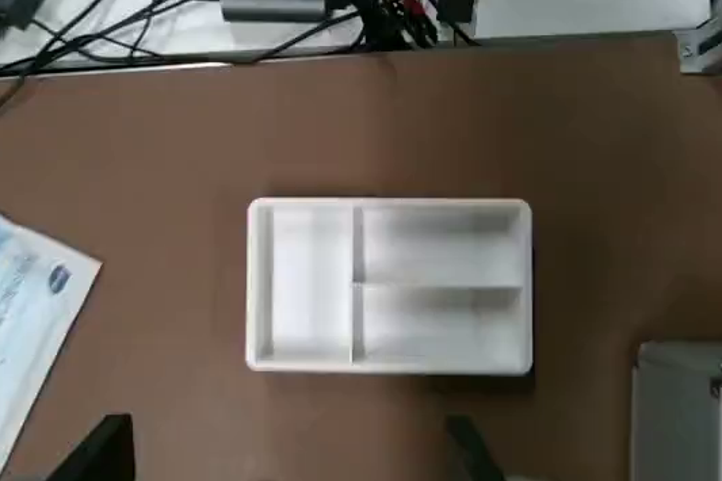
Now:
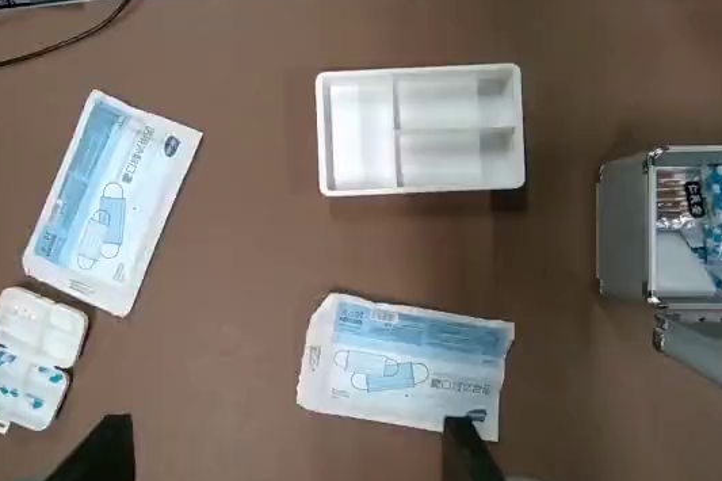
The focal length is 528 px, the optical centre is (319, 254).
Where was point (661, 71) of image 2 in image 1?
out of view
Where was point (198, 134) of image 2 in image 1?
[96, 264]
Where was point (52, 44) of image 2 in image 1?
out of view
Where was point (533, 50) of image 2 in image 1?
[551, 178]
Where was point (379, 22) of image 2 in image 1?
[345, 129]
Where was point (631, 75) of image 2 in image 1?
[686, 218]
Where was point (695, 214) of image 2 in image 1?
out of view
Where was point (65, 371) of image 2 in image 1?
out of view
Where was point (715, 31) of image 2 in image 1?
out of view
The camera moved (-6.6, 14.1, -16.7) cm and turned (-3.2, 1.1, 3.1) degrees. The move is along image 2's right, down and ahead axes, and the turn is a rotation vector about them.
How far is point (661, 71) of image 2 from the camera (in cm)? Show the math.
In image 1: out of view, so can't triangulate
Depth by eye ≈ 62.6 cm
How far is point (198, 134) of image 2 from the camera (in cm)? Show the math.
In image 1: (96, 264)
Lens distortion: small
Without the rotation = (96, 264) rotated by (3.2, -1.1, -3.1) degrees = (84, 247)
Shift in x = 84 - 198 = -114 px
Pixels from centre = 84 - 319 = -235 px
Depth = (focal length · move right - pixels from centre · move ahead) / shift = (528 · (-6.6) - (-235) · (-16.7)) / (-114) = (-3484.8 - 3924.5) / (-114) = -7409.3 / (-114) = 65.0 cm
